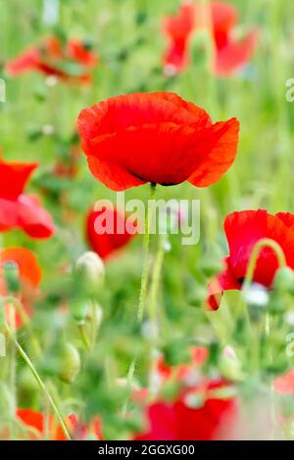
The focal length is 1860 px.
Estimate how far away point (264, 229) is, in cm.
80.5
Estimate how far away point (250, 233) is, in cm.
80.2
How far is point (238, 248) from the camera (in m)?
0.805
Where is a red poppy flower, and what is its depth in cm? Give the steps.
Location: (156, 141)
Edge pixels: (79, 133), (236, 149)
Size in pixels = sqrt((236 - 79)**2 + (149 - 133)**2) = 158 px
Real size ~ 6.8 cm
Distance from the camera = focal length * real size / size in pixels = 1860 * 6.8 / 158 = 80.1 cm
